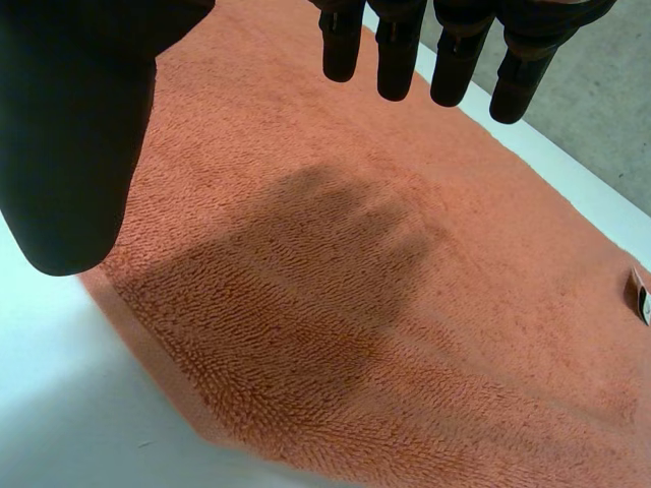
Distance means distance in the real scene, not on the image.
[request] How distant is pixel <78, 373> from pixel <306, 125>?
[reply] Roughly 19.8 cm.
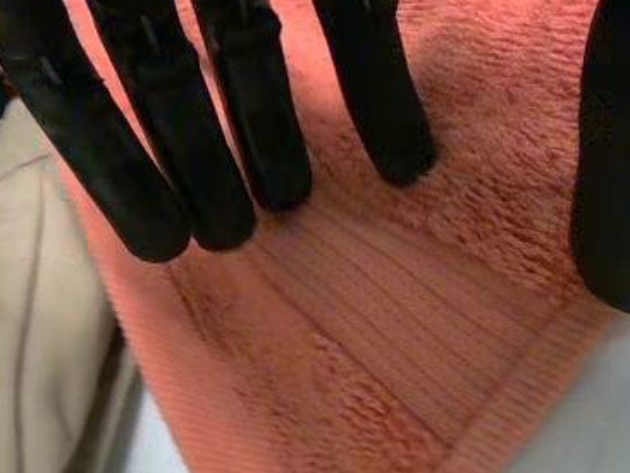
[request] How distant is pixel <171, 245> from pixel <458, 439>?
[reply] Roughly 6.1 cm.
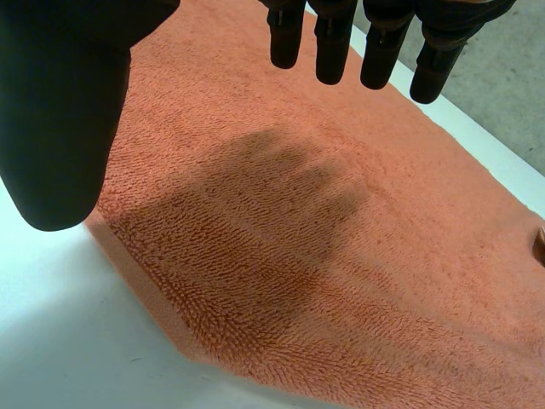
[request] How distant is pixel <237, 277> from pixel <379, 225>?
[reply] Roughly 11.2 cm.
